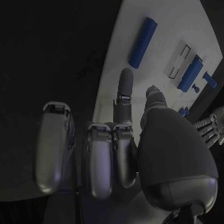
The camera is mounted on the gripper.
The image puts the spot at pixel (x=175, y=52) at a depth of six inches.
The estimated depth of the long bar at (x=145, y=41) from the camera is four inches.
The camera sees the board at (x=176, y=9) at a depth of four inches.
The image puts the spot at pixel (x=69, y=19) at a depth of three inches.
